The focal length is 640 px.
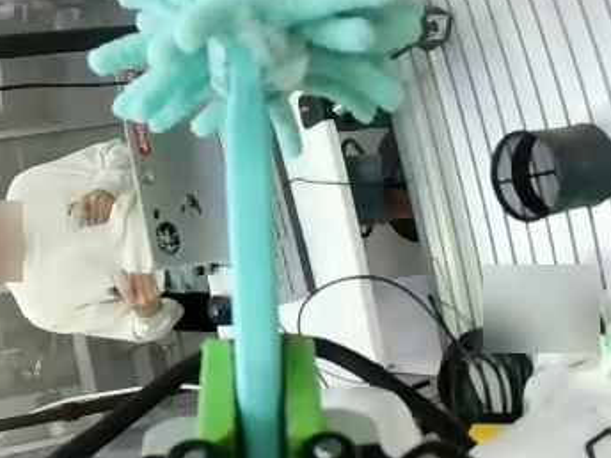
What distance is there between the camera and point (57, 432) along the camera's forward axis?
7.110ft

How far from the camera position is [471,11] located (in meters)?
0.682

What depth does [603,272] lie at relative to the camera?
1.911ft

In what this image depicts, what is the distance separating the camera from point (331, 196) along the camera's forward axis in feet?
2.659

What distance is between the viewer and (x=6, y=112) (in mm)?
2318

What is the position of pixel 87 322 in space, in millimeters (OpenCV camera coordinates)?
(-536, 236, 1511)

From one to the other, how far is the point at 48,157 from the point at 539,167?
7.269 feet

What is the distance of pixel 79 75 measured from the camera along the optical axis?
8.210ft

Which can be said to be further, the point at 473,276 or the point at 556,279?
the point at 473,276

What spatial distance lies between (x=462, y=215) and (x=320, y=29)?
2.130ft

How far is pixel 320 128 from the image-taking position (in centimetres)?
81.0

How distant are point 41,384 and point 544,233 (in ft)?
6.949

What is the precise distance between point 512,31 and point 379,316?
0.399m

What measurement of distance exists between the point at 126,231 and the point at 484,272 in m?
1.038

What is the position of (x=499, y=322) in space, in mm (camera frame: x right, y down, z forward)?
(225, 107, 709)

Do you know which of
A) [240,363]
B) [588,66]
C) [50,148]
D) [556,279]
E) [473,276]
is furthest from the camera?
[50,148]

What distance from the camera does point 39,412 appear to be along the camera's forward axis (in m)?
1.098

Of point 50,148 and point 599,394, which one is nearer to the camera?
point 599,394

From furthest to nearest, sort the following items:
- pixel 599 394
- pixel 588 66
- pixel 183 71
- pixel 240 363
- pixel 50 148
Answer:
pixel 50 148
pixel 588 66
pixel 599 394
pixel 183 71
pixel 240 363

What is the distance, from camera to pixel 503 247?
70.7 centimetres

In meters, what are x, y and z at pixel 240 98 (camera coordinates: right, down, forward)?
(-0.014, -0.028, 0.135)

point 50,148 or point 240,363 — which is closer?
point 240,363

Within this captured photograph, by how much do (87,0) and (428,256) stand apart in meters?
2.306
